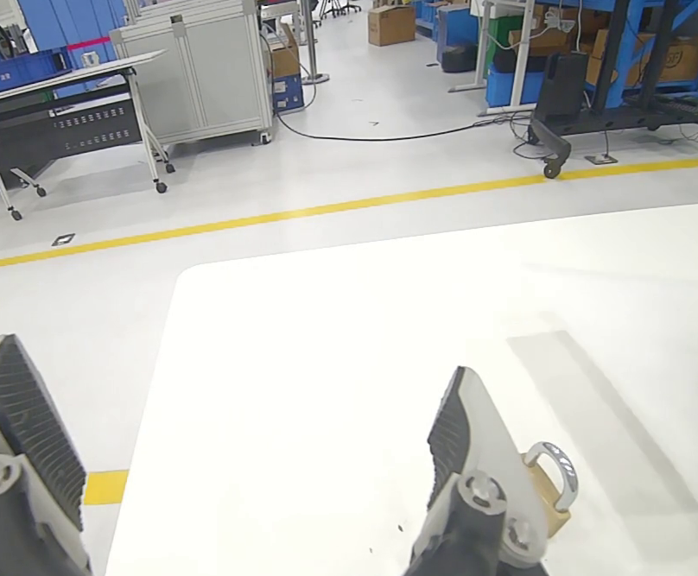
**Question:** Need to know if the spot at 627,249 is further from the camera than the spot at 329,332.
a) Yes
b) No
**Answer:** a)

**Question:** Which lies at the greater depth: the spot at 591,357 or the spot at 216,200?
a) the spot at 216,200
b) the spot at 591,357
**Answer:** a)

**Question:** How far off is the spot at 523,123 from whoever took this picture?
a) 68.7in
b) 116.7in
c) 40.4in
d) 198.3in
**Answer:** b)

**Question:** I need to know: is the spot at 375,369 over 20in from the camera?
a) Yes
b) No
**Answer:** b)

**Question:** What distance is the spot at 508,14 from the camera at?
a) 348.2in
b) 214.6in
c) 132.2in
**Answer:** c)

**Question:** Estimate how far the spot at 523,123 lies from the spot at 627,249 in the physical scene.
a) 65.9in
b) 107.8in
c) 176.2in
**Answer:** b)

